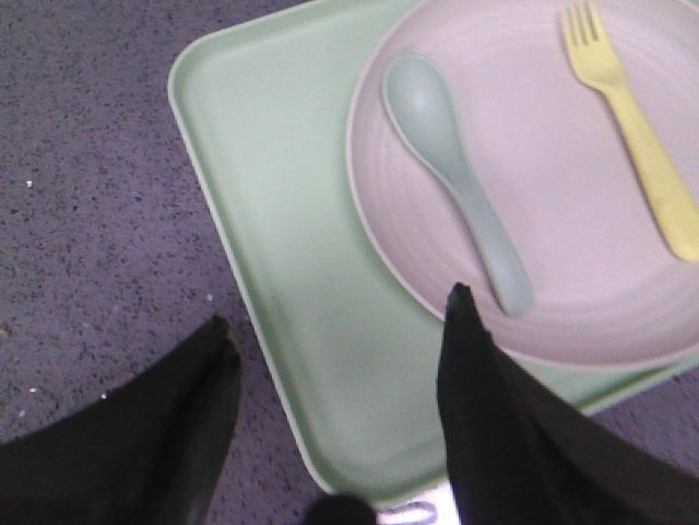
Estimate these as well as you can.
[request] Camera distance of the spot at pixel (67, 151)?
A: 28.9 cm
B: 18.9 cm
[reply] A
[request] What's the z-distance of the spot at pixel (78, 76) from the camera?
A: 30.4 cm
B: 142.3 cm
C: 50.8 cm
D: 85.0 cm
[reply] A
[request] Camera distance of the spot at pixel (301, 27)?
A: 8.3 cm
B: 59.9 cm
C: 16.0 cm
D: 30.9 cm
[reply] D
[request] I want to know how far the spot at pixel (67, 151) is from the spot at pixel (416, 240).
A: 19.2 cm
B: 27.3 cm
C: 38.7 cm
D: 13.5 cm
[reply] A
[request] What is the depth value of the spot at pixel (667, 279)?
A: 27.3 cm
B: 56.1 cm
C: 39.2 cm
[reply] A
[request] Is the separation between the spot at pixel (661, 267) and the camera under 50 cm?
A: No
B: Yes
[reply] B
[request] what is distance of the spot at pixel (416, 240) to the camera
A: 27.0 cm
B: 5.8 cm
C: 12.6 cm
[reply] A
